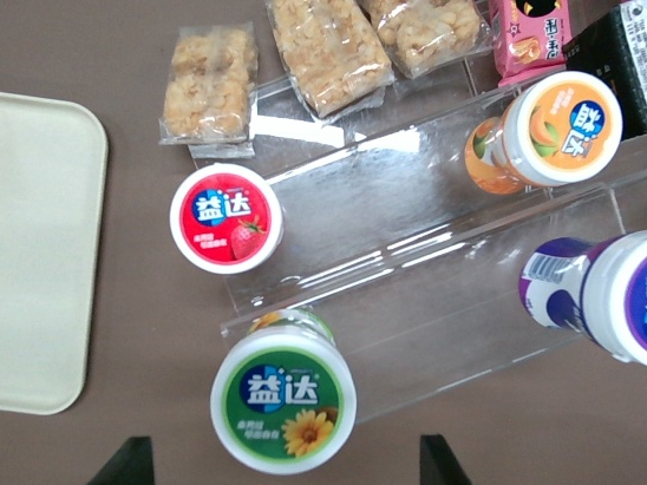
Q1. Holding the gripper still, which way must the black packet at pixel (x=619, y=47) be shifted, right or left as the camera sees it, to end up at the gripper?
A) left
B) right
A1. A)

Q2. Which way should I slide the crop box to centre the tray at pixel (x=19, y=211), right or left?
A) right
B) left
A2. B)

